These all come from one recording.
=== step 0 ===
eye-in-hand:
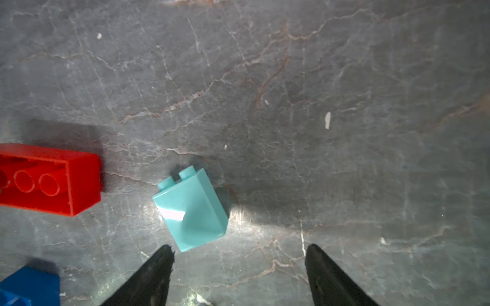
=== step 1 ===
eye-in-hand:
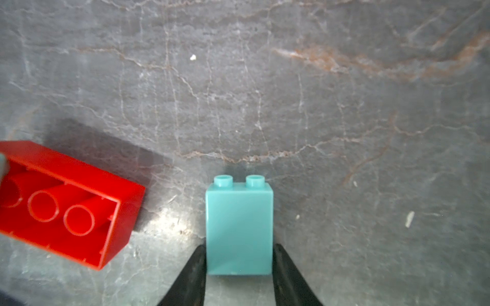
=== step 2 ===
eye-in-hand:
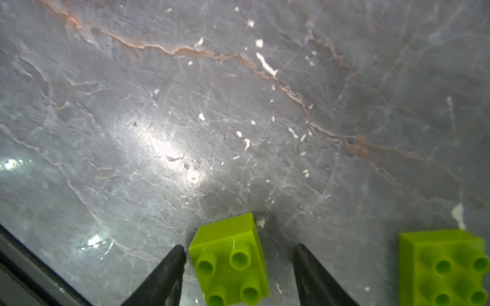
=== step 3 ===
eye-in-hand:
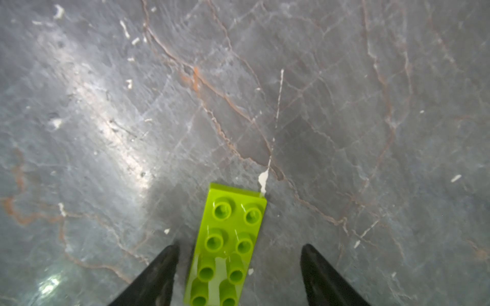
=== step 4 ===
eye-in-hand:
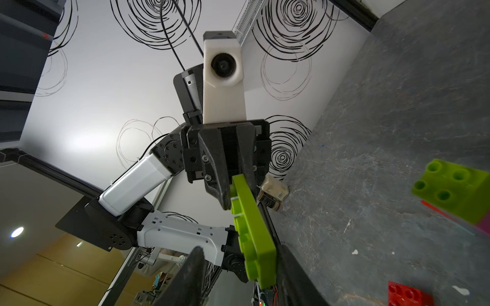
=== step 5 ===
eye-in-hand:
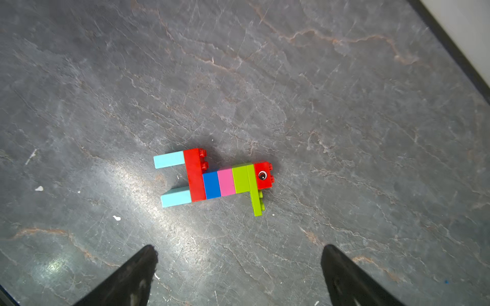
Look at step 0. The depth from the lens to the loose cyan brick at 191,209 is ten centimetres.
